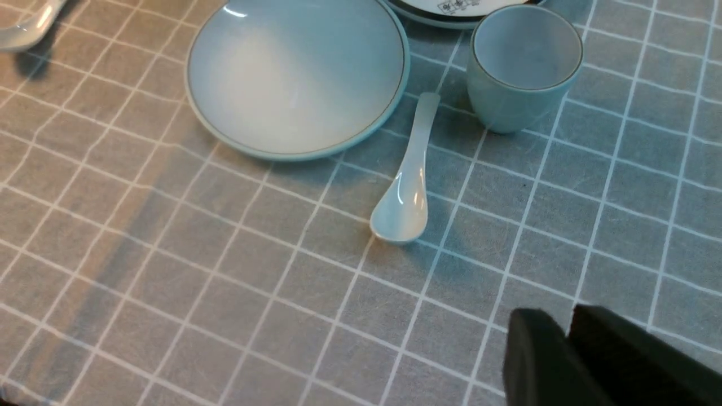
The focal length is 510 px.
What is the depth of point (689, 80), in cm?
41.7
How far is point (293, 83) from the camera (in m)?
0.42
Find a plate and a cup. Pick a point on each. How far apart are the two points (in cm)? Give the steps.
Plate: at (296, 71), depth ≈ 42.8 cm
Cup: at (527, 48), depth ≈ 37.7 cm
Gap in the image plane ≈ 17.7 cm
Depth gap = 42.8 - 37.7 = 5.1 cm
Distance = √(gap in the image plane² + depth gap²) = √(17.7² + 5.1²) = 18.4 cm
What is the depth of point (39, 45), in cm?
46.0
